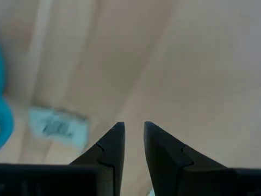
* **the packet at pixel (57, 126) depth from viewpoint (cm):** 16
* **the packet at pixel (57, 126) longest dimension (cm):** 6
